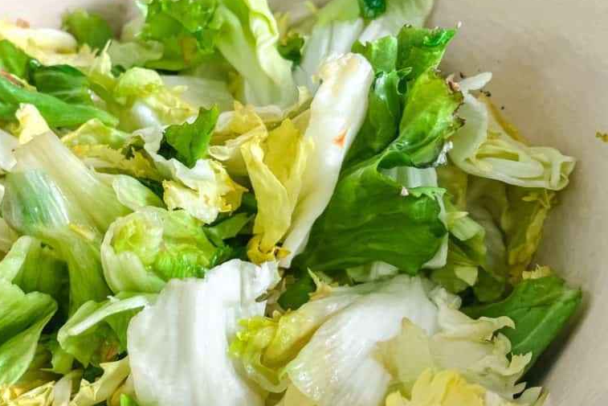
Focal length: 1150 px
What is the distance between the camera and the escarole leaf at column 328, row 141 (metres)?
Roughly 0.354 m.
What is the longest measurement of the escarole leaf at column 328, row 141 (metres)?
I'd put the escarole leaf at column 328, row 141 at 0.068 m.
